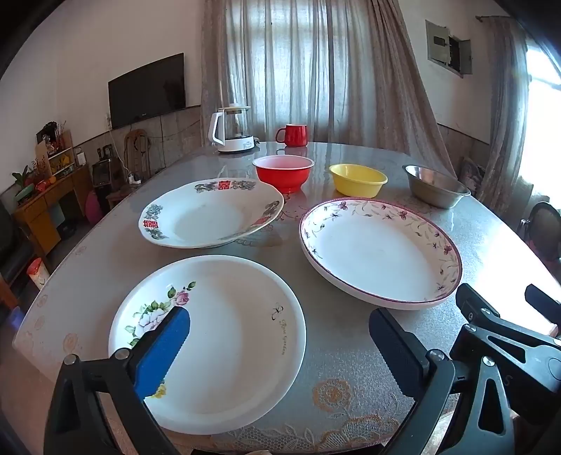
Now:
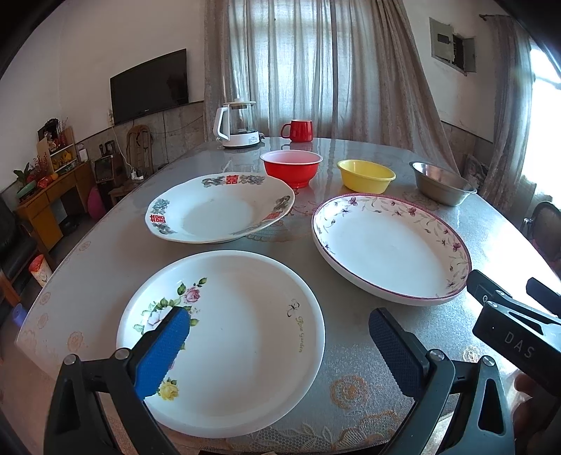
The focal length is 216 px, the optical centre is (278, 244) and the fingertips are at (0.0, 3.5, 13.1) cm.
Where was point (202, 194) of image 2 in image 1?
[194, 200]
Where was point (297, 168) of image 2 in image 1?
[289, 173]
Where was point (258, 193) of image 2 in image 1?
[248, 199]
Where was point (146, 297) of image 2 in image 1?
[137, 300]
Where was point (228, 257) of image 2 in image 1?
[216, 262]
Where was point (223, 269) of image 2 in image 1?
[211, 274]
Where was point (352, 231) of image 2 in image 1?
[341, 235]
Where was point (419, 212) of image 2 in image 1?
[410, 216]
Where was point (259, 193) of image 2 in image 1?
[249, 198]
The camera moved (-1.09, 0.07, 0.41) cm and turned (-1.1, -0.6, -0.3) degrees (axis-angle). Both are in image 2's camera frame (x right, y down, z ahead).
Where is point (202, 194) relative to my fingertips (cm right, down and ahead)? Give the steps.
Same point in image 1: (194, 200)
Lens distortion: small
Corrected for the turn = (194, 200) rotated by (1.1, 0.6, 0.3) degrees = (196, 195)
Parallax in x = 196 - 202 = -6 px, too small to triangulate
Depth ~ 32.3 cm
Right of the camera ~ -12.2 cm
Down from the camera ~ -7.9 cm
Offset = (right, down, depth) - fingertips = (-12.2, -7.9, 32.3) - (0.0, 3.5, 13.1) = (-12.2, -11.4, 19.2) cm
Between the fingers? no
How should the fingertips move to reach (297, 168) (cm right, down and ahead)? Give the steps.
Same point in image 1: (289, 173)
Lens distortion: small
Corrected for the turn = (289, 173) rotated by (1.1, 0.6, 0.3) degrees = (292, 168)
Parallax in x = 292 - 297 = -5 px, too small to triangulate
Depth ~ 33.9 cm
Right of the camera ~ 3.2 cm
Down from the camera ~ -12.5 cm
Offset = (right, down, depth) - fingertips = (3.2, -12.5, 33.9) - (0.0, 3.5, 13.1) = (3.2, -16.0, 20.8) cm
Between the fingers? no
